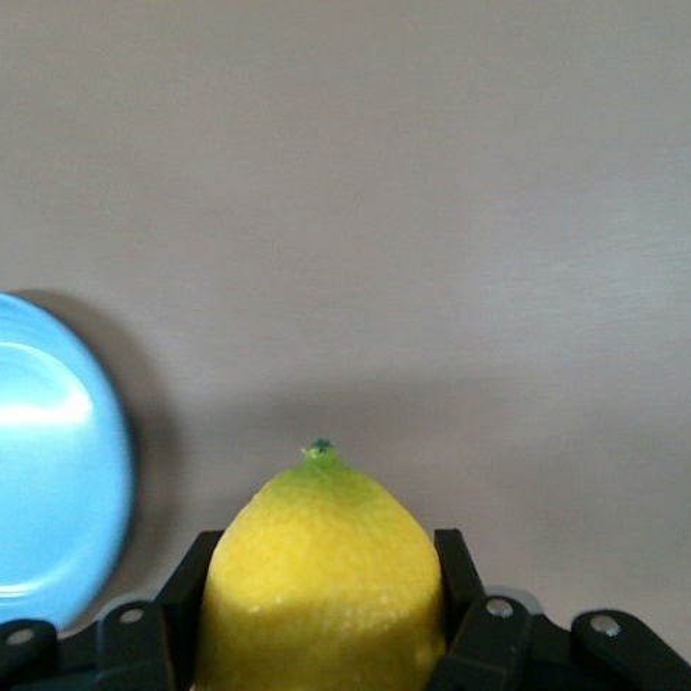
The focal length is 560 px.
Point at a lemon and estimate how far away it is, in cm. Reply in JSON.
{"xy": [324, 582], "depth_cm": 12.2}
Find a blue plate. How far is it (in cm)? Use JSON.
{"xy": [20, 464], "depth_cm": 30.3}
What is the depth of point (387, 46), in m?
0.274
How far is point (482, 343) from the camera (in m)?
0.267
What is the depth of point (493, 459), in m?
0.267
